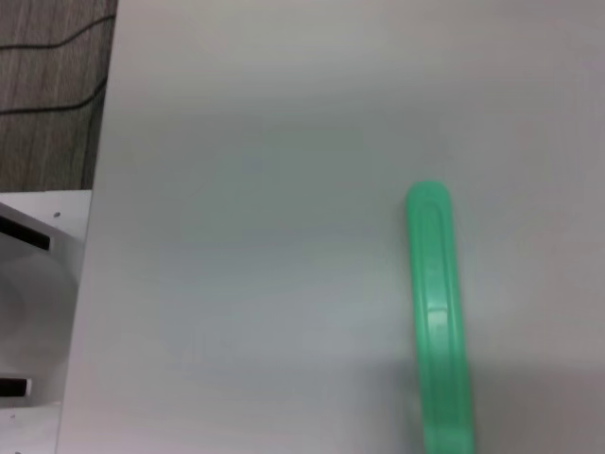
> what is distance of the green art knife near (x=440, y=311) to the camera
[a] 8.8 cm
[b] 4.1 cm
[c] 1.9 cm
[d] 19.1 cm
[d] 19.1 cm
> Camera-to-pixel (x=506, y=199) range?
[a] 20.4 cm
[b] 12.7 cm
[a] 20.4 cm
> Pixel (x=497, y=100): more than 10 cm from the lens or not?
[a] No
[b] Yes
[b] Yes
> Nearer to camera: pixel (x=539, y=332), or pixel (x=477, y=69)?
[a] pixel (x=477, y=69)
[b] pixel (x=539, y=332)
[b] pixel (x=539, y=332)
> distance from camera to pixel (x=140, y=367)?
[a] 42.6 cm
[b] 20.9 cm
[b] 20.9 cm
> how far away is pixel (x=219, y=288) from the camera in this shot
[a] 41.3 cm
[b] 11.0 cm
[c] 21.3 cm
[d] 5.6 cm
[c] 21.3 cm
